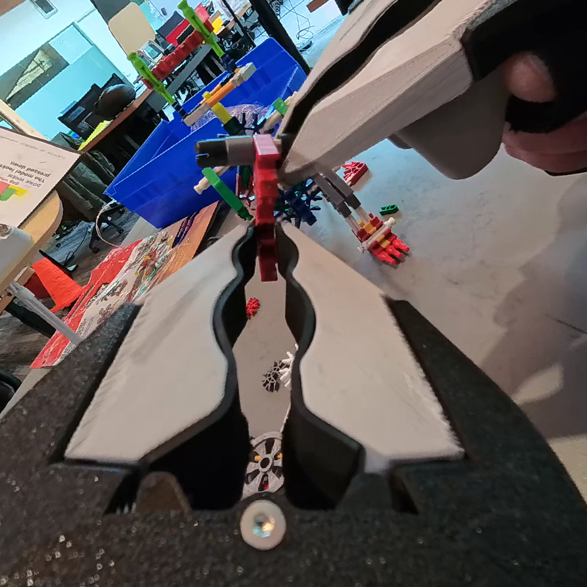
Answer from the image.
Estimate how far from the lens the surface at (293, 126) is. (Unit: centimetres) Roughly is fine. About 14 cm.
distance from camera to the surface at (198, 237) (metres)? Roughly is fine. Around 0.49 m.
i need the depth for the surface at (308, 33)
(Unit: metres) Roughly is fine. Roughly 3.81 m from the viewpoint.
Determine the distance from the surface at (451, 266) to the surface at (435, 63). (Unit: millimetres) The distance is about 165 mm.
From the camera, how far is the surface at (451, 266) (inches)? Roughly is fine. It's roughly 10 in from the lens.
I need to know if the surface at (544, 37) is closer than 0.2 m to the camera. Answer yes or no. yes
